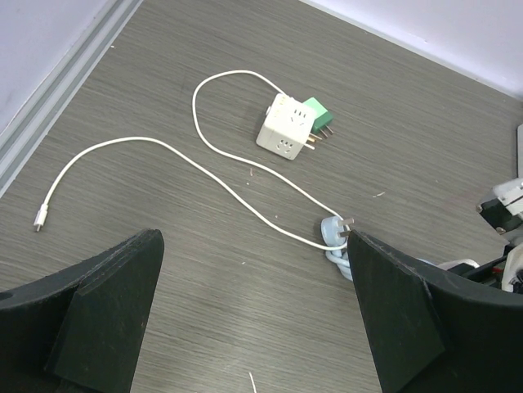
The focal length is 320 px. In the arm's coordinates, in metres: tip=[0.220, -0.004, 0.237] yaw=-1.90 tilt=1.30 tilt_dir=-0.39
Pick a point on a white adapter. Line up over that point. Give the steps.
White adapter: at (283, 134)
Spot straight below the gripper: (208, 296)
Gap right in the picture: about 0.074 m
Gap up in the picture: about 0.187 m
Picture right, in the arm's axes = (cos(yaw), sin(yaw)) = (cos(-1.90), sin(-1.90)) = (-0.323, -0.946)
Picture up, in the arm's axes = (-sin(yaw), cos(yaw)) = (0.946, -0.323)
Move = gap right * picture right + gap up * picture up = 0.074 * (-0.323, -0.946) + 0.187 * (0.946, -0.323) = (0.153, -0.130) m
New position = tip + move = (0.220, -0.004) + (0.153, -0.130) = (0.373, -0.134) m
Distance to move = sqrt(0.153^2 + (-0.130)^2) = 0.201 m
Lined up before moving (within 0.02 m)? 0.201 >= 0.02, so no
